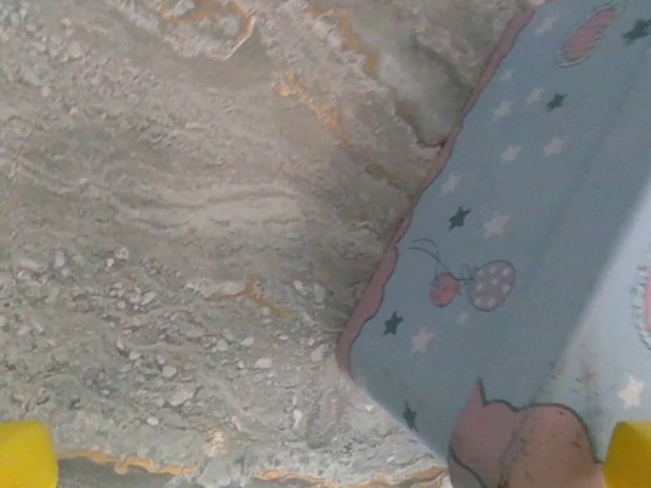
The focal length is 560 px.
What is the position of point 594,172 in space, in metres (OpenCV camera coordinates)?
(0.049, -0.013, 0.102)

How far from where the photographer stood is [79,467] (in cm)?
13.6

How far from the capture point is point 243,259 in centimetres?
14.4

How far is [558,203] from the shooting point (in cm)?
10.7

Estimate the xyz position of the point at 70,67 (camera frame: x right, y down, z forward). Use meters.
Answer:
(-0.057, -0.039, 0.122)

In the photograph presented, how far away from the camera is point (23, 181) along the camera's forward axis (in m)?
0.122

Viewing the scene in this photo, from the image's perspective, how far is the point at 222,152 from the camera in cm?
13.8

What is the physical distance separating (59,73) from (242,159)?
0.149ft

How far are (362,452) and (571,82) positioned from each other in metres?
0.114

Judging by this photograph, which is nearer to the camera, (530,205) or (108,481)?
(530,205)

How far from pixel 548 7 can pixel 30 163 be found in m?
0.134

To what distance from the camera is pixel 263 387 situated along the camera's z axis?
0.151 metres

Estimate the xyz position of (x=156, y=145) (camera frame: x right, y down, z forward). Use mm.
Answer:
(-40, -23, 132)

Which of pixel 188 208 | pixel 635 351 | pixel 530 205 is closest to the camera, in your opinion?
pixel 635 351

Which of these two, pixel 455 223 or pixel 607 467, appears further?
pixel 455 223

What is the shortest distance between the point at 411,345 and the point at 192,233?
5.9cm

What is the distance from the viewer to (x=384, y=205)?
157mm

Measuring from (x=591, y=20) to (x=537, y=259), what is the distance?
62 millimetres

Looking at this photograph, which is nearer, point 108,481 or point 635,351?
point 635,351

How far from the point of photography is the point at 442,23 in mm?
155

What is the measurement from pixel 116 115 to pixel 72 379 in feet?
0.208

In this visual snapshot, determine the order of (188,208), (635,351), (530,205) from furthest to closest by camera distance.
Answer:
(188,208) > (530,205) > (635,351)

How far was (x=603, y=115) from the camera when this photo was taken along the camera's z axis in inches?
4.30
